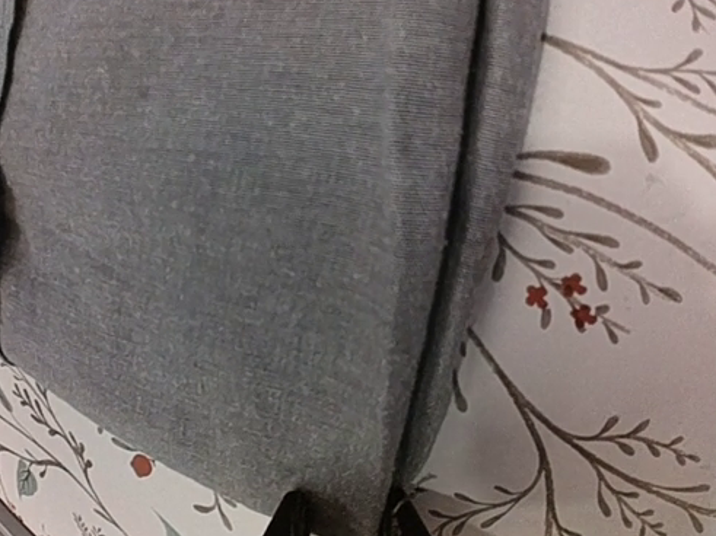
which one is more distant the spot at pixel 419,506 or the spot at pixel 534,61
A: the spot at pixel 419,506 B: the spot at pixel 534,61
Answer: A: the spot at pixel 419,506
How far is the spot at pixel 703,158 from me, looking through this camera?
A: 0.029 m B: 0.063 m
Answer: B: 0.063 m
The spot at pixel 8,213 closer than 0.3 m to the lens?
A: Yes B: No
Answer: A: Yes
How far does the camera sit from the spot at pixel 605,230?
A: 0.144 m B: 0.288 m C: 0.072 m D: 0.578 m
Answer: C: 0.072 m
Find the distance between the spot at pixel 598,495 and the camera.
A: 0.078 m B: 0.127 m
Answer: A: 0.078 m
How far is the spot at pixel 589,44 from where the picture was taken?
A: 0.067 m B: 0.035 m C: 0.128 m D: 0.018 m
Answer: A: 0.067 m
The spot at pixel 598,495 and the spot at pixel 419,506: distance?
A: 0.072 m B: 0.025 m C: 0.036 m D: 0.051 m
Answer: C: 0.036 m
